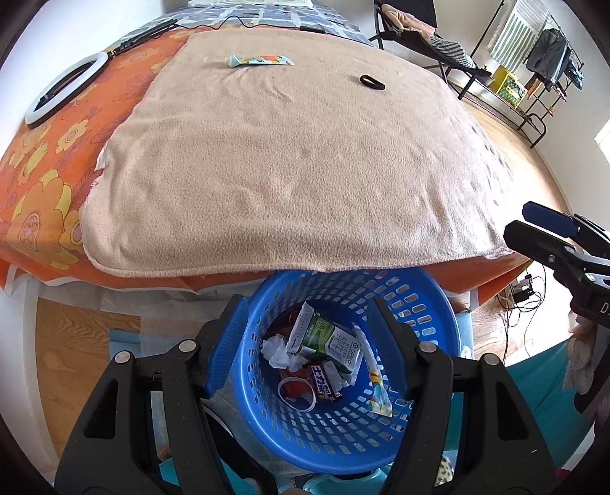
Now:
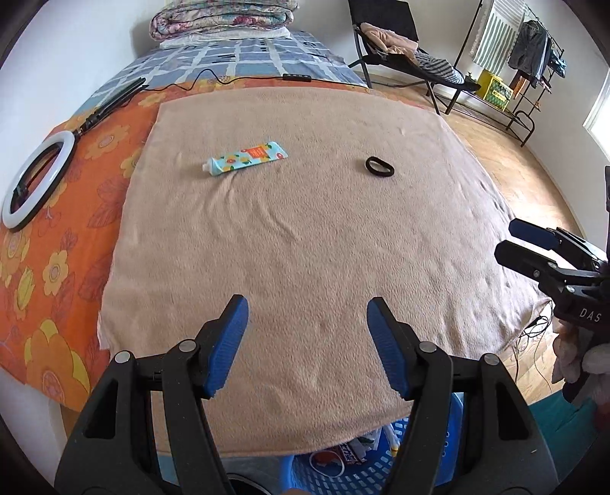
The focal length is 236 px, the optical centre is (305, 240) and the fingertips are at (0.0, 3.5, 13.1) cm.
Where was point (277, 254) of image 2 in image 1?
[273, 106]
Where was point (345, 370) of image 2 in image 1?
[320, 190]
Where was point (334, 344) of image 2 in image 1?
[313, 168]
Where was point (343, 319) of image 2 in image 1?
[324, 153]
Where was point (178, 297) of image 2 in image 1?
[183, 122]
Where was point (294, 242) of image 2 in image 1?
[290, 103]
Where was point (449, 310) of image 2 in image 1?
[431, 184]
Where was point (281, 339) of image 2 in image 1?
[264, 154]
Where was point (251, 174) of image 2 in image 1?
[262, 69]
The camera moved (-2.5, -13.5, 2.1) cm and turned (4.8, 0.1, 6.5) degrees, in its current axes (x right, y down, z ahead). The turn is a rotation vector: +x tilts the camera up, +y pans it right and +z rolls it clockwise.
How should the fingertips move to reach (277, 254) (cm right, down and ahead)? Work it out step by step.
In image 1: (273, 106)
Lens distortion: too large to triangulate
Estimated depth ≈ 21.6 cm
Right of the camera = (x - centre x) · depth / focal length = (277 - 305) · 21.6 / 236 = -2.6 cm
Down from the camera = (y - centre y) · depth / focal length = (254 - 240) · 21.6 / 236 = 1.3 cm
From the fingertips = (right, down, depth) - fingertips = (-2.6, 1.3, 21.6) - (0.0, 3.5, 13.1) = (-2.6, -2.2, 8.5) cm
Between the fingers? no
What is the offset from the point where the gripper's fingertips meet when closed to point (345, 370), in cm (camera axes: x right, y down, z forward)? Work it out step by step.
In image 1: (320, 190)
Lens distortion: too large to triangulate
Estimated depth ≈ 17.2 cm
Right of the camera ≈ 3.3 cm
Down from the camera ≈ 10.8 cm
From the fingertips = (right, down, depth) - fingertips = (3.3, 10.8, 17.2) - (0.0, 3.5, 13.1) = (3.3, 7.3, 4.1) cm
Between the fingers? no
